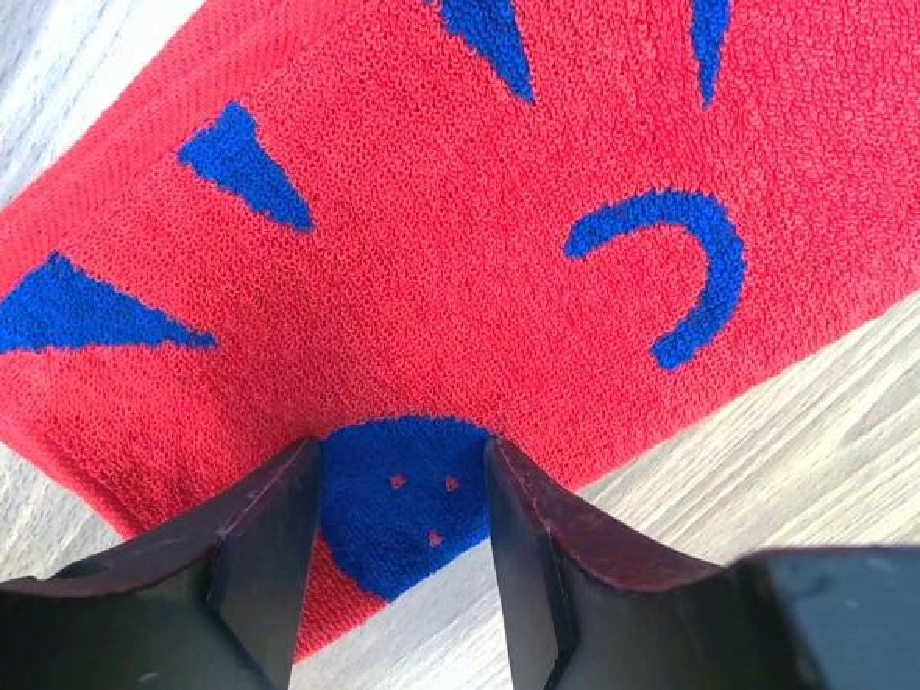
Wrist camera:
Q: what depth is the towel seen at <401, 232> at
(A) 122 millimeters
(B) 262 millimeters
(C) 562 millimeters
(D) 1204 millimeters
A: A
